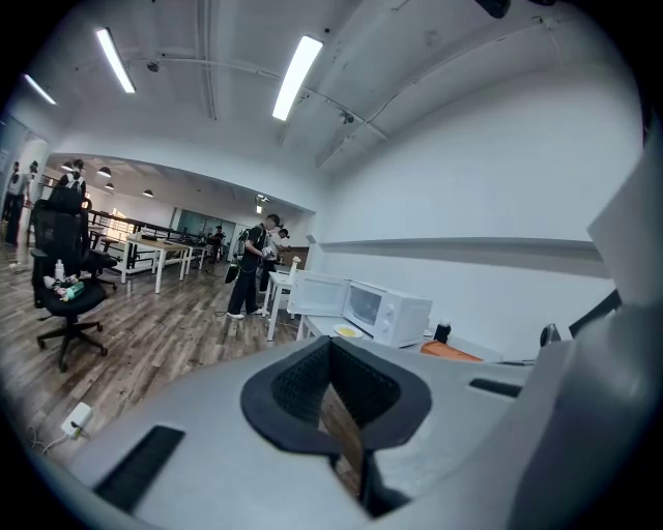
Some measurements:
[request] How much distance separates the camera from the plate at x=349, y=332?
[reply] About 748 mm.
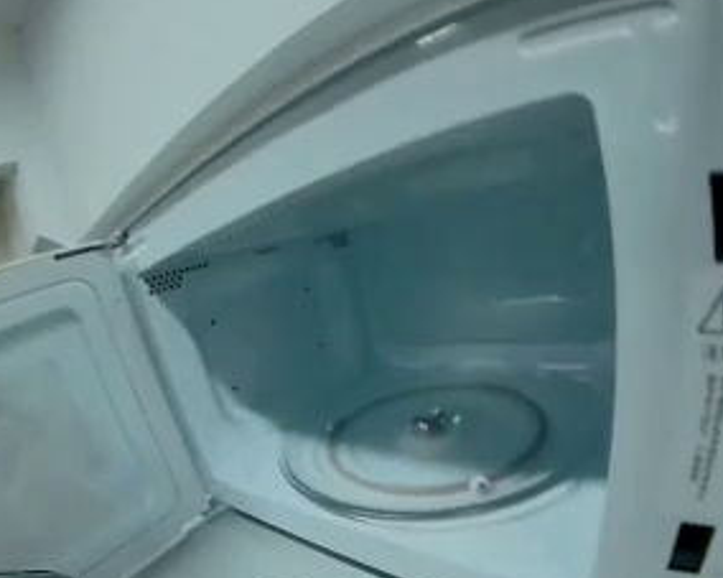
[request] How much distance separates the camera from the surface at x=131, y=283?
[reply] About 261 mm.
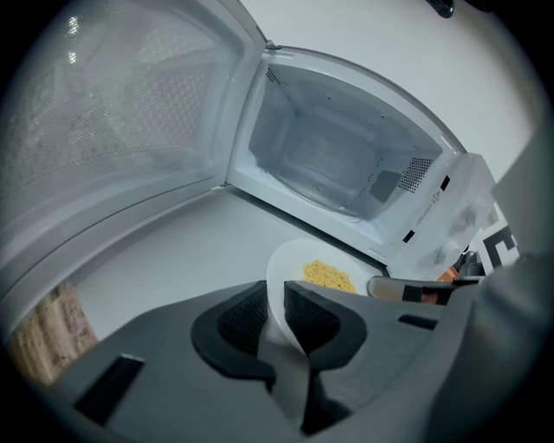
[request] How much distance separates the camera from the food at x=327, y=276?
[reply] About 138 mm.
